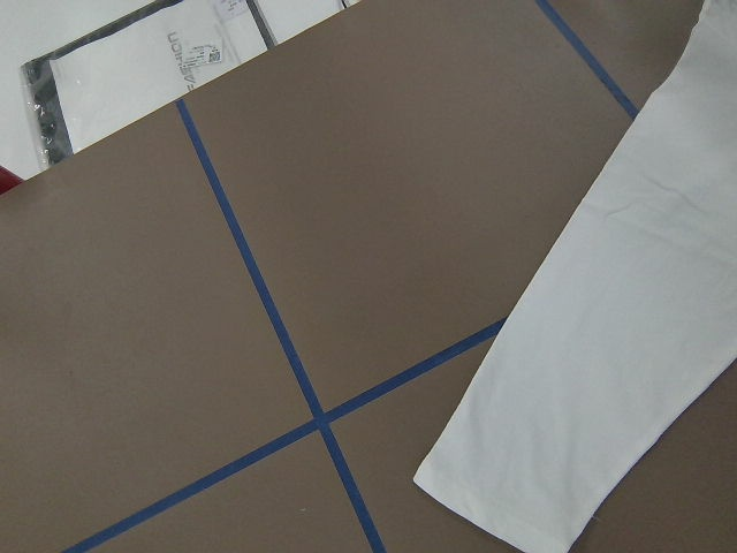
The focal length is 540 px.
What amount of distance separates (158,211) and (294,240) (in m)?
0.157

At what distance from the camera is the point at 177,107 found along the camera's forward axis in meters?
0.608

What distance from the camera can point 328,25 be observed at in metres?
0.608

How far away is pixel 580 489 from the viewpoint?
0.431m

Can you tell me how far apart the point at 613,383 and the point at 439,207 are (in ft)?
0.722

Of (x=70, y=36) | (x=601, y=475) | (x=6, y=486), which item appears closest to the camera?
(x=601, y=475)

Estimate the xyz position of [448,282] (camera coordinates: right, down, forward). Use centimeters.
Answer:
(7.4, 0.3, 49.9)

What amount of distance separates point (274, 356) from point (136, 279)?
6.84 inches

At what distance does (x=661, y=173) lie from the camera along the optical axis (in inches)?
19.52

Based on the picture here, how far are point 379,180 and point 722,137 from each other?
32.3cm

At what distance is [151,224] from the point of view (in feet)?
1.864

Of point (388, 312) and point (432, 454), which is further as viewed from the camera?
point (388, 312)

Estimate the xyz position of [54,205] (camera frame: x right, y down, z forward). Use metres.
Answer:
(-0.350, -0.082, 0.595)

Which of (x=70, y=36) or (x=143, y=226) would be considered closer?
(x=143, y=226)

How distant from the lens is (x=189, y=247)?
1.812ft

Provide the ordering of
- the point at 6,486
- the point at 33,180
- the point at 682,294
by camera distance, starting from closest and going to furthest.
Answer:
the point at 682,294 → the point at 6,486 → the point at 33,180

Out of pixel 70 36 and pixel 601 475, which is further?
pixel 70 36

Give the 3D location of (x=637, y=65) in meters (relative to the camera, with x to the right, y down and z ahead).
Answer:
(0.268, -0.214, 0.533)

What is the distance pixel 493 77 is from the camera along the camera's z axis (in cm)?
55.5

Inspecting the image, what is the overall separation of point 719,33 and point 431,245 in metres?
0.358

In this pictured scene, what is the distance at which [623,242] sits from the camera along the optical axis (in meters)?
0.483

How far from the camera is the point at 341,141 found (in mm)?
561

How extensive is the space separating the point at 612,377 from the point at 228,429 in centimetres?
34.0
